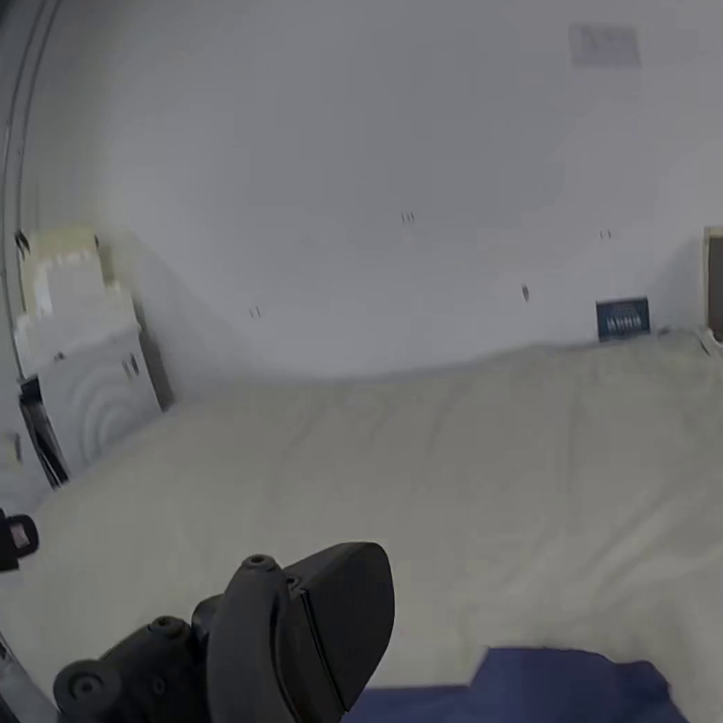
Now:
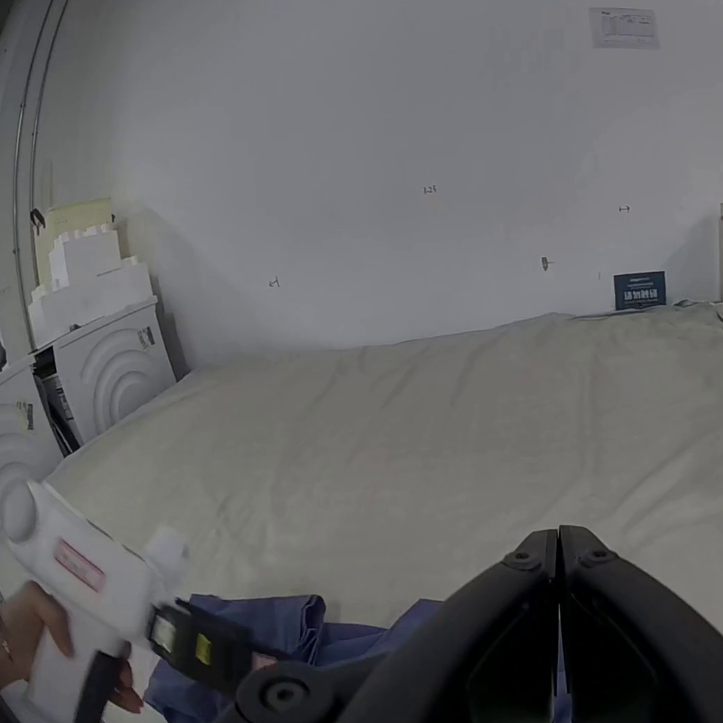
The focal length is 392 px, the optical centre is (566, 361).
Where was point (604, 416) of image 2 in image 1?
[582, 463]
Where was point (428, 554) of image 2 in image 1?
[403, 614]
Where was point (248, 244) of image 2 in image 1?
[228, 273]
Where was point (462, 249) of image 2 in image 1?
[442, 280]
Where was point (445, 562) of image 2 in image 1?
[420, 623]
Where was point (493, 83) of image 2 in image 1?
[471, 108]
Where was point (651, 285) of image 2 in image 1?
[634, 312]
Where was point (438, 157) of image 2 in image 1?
[416, 186]
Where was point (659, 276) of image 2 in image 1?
[642, 303]
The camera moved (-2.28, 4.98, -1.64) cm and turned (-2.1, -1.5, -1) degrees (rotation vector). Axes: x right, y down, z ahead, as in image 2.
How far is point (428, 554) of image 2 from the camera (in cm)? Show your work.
Match in image 1: (403, 614)
Lens distortion: too large to triangulate
Depth ≈ 38.1 cm
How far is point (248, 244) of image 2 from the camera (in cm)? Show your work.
Match in image 1: (228, 273)
Lens distortion: too large to triangulate
Depth ≈ 107.3 cm
